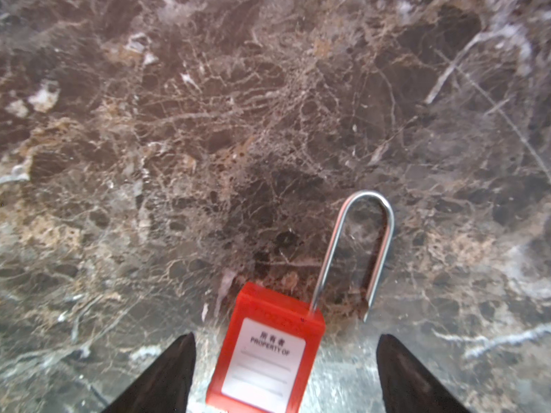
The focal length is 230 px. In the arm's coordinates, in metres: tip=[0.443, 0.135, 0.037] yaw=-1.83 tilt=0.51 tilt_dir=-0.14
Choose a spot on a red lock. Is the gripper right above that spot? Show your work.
Red lock: at (268, 357)
Going straight down, the gripper lands at: (282, 344)
Gap right in the image: about -0.006 m
Gap up in the image: about -0.005 m
Image right, in the arm's axes = (cos(yaw), sin(yaw)) = (cos(-1.83), sin(-1.83)) = (-0.256, -0.967)
Image up, in the arm's axes = (-sin(yaw), cos(yaw)) = (0.967, -0.256)
Move = gap right * image right + gap up * image up = -0.006 * (-0.256, -0.967) + (-0.005) * (0.967, -0.256) = (-0.003, 0.007) m
Target = tip + move = (0.443, 0.135) + (-0.003, 0.007) = (0.440, 0.142) m
Length of the move = sqrt((-0.003)^2 + 0.007^2) = 0.008 m
Lined up (within 0.02 m)? 0.008 < 0.02, so yes
